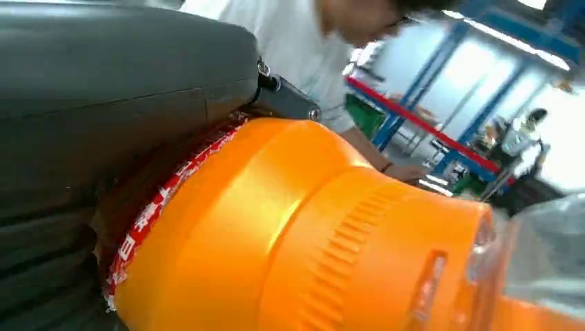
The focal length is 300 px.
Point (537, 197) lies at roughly 1.50 m from the camera.
